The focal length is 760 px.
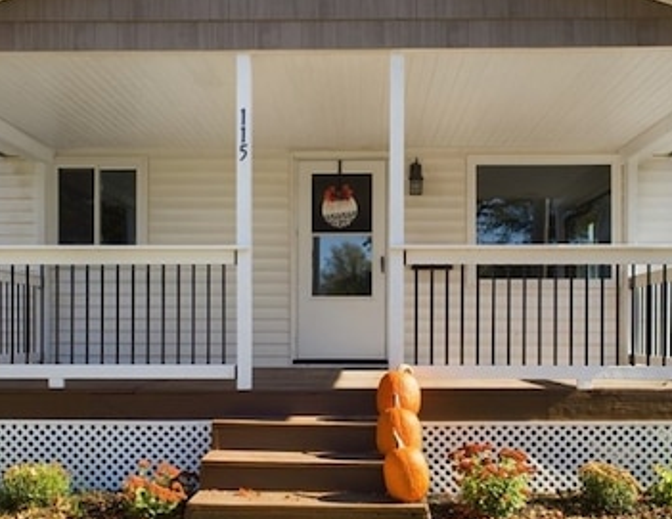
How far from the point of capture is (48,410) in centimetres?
535

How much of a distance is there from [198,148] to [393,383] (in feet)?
13.7

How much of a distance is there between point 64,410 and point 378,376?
268cm

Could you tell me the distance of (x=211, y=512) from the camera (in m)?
4.25

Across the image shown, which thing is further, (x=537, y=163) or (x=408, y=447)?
(x=537, y=163)

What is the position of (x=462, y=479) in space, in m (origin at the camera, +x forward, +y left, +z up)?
(4.73, -0.79, -1.38)

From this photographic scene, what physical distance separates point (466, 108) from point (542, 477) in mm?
3196

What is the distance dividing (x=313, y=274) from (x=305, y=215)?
63 centimetres

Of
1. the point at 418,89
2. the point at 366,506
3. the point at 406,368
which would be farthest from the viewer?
the point at 418,89

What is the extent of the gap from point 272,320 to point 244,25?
11.5 feet

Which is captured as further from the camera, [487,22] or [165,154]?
[165,154]

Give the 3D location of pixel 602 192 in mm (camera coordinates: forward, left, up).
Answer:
(8050, -2831, 710)

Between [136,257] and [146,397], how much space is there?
0.98 m

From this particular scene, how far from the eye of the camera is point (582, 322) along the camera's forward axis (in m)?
7.96

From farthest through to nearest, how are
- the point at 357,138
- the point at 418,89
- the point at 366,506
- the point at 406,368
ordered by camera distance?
the point at 357,138, the point at 418,89, the point at 406,368, the point at 366,506

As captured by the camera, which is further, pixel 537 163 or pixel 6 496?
pixel 537 163

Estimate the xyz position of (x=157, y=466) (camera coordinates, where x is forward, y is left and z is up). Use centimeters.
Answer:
(524, 123, -143)

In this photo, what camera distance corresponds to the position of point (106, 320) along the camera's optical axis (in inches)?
319

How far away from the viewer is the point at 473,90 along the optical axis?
20.3 ft

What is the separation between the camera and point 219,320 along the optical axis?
8.10m

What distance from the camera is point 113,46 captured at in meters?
5.41

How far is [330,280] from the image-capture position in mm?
8070

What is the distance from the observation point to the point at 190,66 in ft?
18.6
